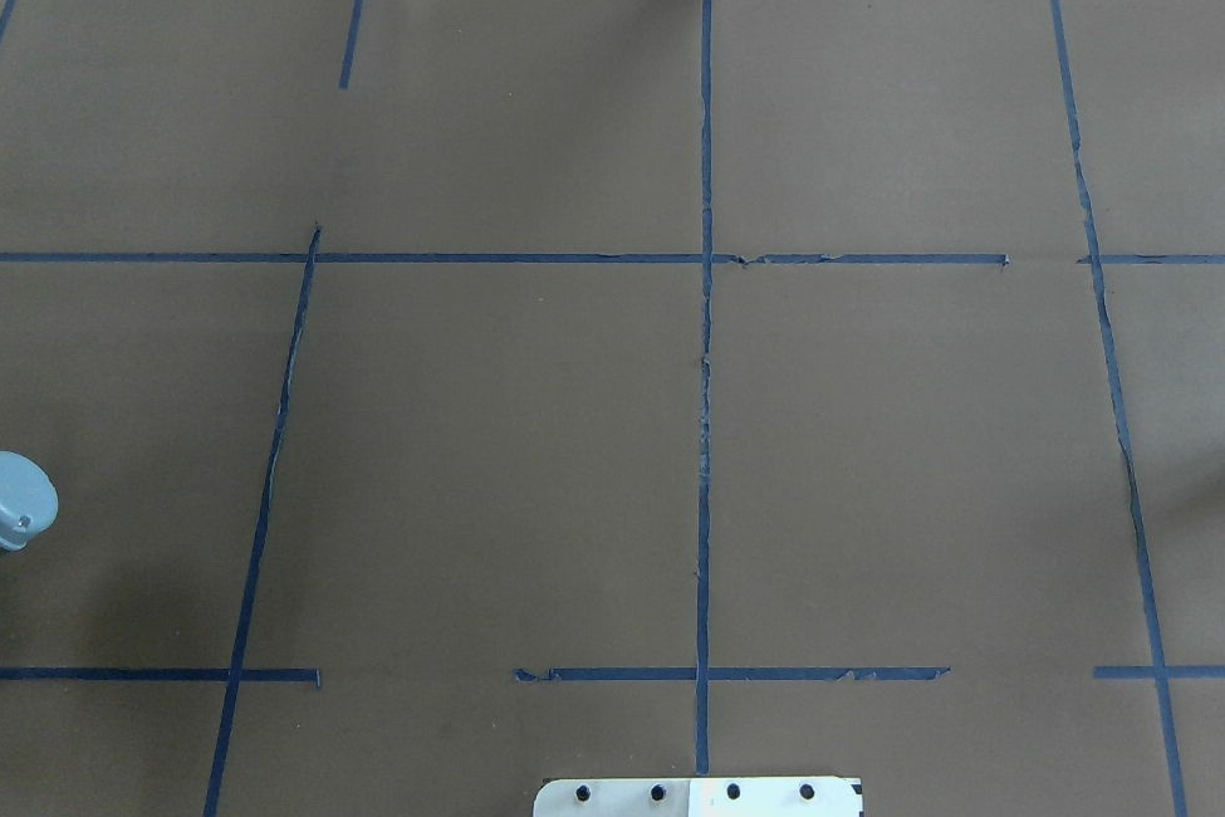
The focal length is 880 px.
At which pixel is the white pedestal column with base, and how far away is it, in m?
(632, 796), 0.710 m
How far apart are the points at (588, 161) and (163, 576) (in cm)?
56.0
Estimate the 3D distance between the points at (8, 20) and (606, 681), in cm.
99.9
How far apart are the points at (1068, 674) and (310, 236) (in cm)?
83.6
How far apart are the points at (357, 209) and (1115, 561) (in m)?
0.819
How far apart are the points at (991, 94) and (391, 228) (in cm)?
66.3
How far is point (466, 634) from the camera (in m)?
0.766
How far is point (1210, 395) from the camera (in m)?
0.851
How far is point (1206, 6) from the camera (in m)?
1.024
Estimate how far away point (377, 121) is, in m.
0.951
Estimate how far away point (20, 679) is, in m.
0.750
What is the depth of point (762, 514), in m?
0.805
